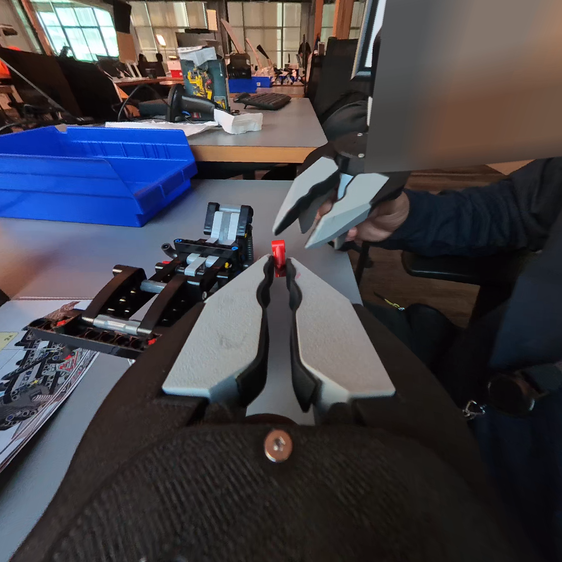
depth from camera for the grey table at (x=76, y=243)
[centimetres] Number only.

33.5

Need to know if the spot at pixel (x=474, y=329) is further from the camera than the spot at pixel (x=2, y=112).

No.

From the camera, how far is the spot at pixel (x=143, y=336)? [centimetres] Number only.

11.1

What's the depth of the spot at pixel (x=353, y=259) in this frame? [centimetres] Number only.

141.9

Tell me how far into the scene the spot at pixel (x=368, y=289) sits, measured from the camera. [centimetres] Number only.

125.0

